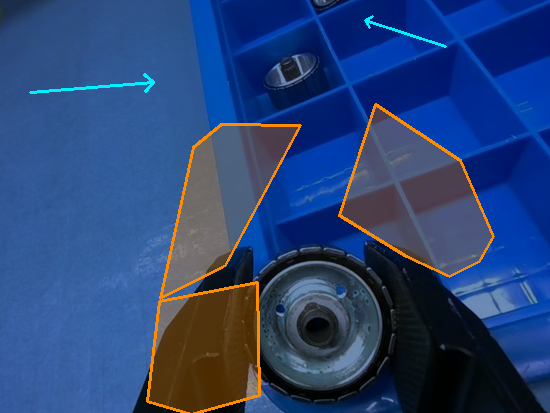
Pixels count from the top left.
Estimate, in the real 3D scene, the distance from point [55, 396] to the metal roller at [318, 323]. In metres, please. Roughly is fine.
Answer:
0.19m
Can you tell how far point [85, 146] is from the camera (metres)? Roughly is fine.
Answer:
0.28m
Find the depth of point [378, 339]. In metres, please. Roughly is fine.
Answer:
0.08m
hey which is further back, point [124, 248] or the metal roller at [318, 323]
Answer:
point [124, 248]
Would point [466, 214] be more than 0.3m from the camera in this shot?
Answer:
no
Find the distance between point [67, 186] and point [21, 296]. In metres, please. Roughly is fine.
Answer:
0.08m
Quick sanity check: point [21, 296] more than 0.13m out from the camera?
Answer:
yes
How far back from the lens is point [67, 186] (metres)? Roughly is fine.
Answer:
0.26m
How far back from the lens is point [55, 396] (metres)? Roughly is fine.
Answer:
0.19m
